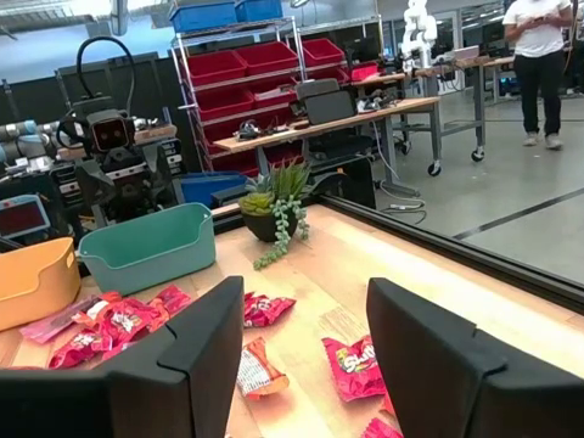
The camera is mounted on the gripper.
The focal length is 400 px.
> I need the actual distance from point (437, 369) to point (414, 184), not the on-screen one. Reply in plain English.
The estimated distance from point (414, 184) to point (437, 369) is 385 cm.
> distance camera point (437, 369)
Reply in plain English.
The distance between the lens and point (437, 369) is 7 cm.
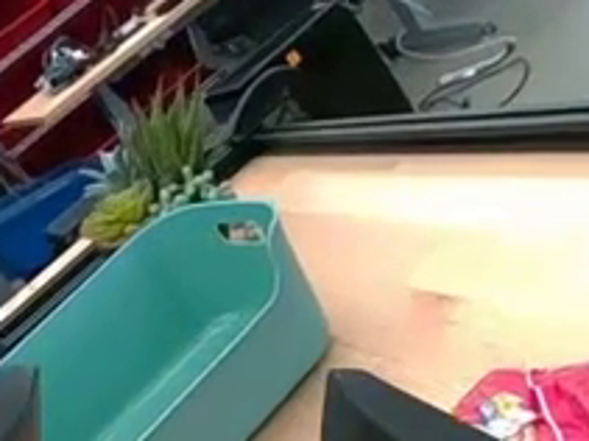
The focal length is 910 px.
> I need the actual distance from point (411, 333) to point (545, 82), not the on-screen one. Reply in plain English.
The estimated distance from point (545, 82) to point (411, 333) is 252 cm.
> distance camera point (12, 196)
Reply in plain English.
The distance between the lens and point (12, 196) is 323 cm.
